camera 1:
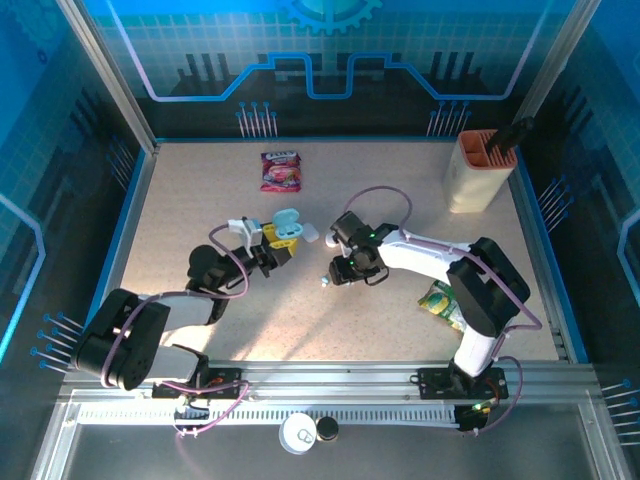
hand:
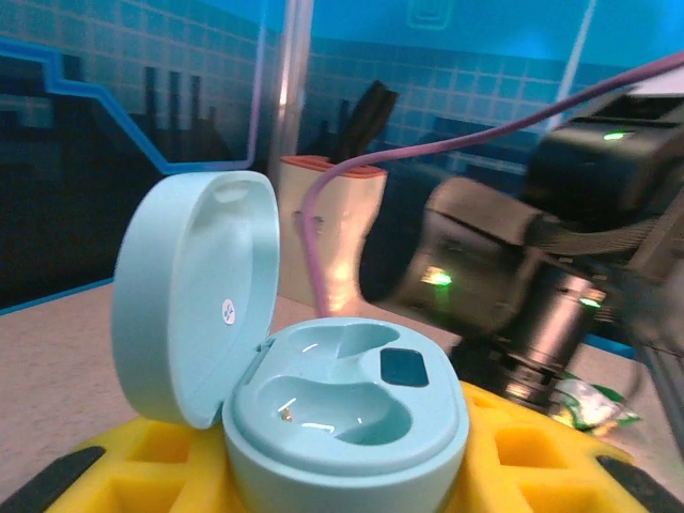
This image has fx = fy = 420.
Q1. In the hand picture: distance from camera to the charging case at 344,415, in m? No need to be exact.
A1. 0.07

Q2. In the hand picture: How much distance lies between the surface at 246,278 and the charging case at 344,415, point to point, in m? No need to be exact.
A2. 0.04

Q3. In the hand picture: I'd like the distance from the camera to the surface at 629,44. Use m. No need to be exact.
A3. 0.59

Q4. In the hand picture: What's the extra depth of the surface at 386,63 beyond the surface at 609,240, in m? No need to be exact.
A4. 0.58

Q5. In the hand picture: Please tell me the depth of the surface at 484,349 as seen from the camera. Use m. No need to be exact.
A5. 0.22

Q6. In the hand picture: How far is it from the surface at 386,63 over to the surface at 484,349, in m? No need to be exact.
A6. 0.68

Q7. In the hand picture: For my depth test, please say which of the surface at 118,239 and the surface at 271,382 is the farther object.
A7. surface at 118,239

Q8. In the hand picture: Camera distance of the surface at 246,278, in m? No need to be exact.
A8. 0.09

